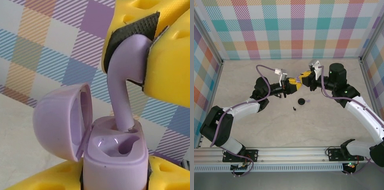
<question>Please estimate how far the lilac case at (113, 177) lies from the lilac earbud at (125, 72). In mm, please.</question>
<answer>31 mm</answer>
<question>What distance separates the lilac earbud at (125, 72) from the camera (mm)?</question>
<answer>73 mm</answer>
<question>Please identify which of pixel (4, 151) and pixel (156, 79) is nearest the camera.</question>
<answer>pixel (156, 79)</answer>
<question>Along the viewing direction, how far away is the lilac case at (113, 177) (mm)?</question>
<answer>62 mm</answer>
